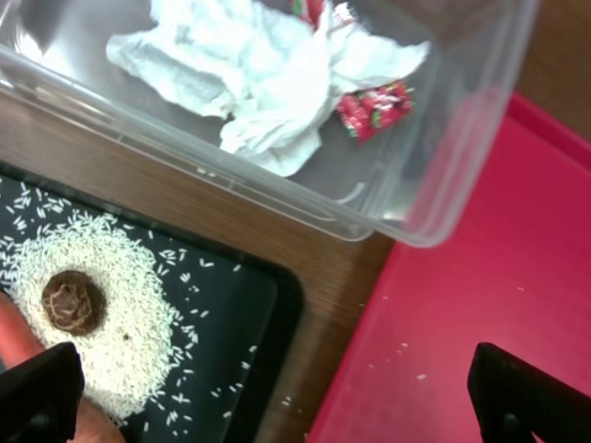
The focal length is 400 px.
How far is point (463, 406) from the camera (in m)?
0.344
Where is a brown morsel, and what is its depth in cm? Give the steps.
Pixel: (74, 302)
Edges: (49, 279), (96, 326)
Apparent size = √((96 − 49)² + (326 − 279)²) = 66 px
True size ≈ 4.3 cm
Distance from the camera = focal length × true size ÷ apparent size = 400 × 4.3 ÷ 66 = 26.1 cm
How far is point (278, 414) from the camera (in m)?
0.311
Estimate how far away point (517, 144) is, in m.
0.357
